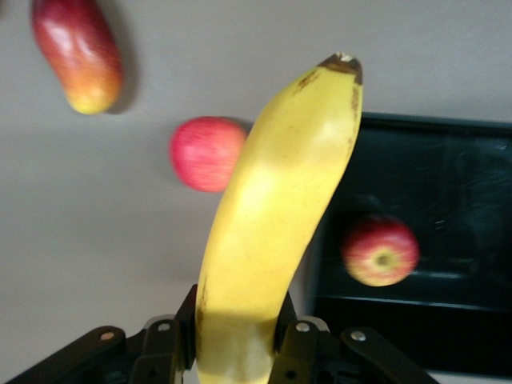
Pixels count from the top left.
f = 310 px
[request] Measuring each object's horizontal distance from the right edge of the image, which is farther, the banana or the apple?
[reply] the banana
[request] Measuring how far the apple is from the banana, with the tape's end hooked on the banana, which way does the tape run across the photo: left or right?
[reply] right
